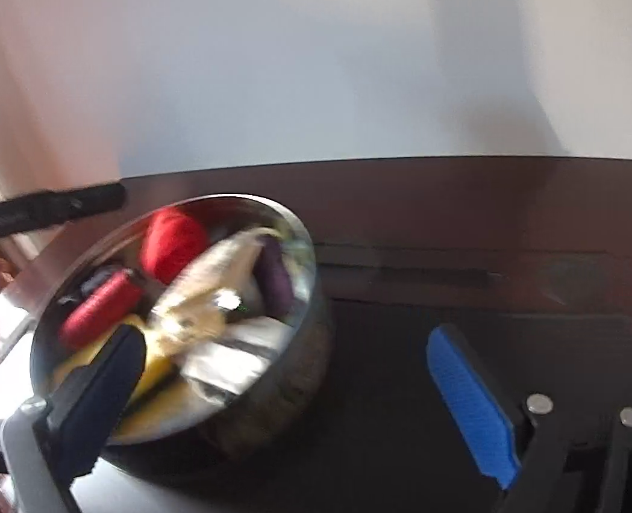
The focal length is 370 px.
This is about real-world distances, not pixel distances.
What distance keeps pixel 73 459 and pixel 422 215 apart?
14.30 inches

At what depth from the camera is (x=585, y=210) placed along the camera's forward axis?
0.307 m

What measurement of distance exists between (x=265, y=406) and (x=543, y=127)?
1.445ft

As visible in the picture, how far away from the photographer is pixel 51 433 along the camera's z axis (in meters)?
0.061

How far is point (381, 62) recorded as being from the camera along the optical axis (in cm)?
39.9

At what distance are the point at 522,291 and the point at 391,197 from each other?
193 mm

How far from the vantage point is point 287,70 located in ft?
1.447

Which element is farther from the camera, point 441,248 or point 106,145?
point 106,145

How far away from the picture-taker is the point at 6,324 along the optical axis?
1.213ft

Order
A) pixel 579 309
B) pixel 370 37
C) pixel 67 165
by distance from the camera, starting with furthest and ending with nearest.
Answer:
pixel 67 165 > pixel 370 37 > pixel 579 309

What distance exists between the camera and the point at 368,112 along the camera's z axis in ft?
1.486

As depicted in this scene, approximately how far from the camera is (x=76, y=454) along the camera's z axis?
65 mm

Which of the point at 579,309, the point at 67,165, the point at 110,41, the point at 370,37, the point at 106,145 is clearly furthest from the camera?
the point at 67,165

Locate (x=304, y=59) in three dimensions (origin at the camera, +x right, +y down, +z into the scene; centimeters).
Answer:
(-1.1, -25.1, 42.3)

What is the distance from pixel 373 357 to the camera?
256 millimetres

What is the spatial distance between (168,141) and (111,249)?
33.4 centimetres

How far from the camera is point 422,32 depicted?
357 mm

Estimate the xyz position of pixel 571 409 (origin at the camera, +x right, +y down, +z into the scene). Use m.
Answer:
(0.165, 0.101, 0.179)

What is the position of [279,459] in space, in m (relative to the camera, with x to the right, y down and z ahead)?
(-0.021, 0.130, 0.209)

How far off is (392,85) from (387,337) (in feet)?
1.027

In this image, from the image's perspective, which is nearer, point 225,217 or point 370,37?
point 225,217

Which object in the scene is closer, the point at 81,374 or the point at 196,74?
the point at 81,374

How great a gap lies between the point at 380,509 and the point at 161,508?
0.139 metres
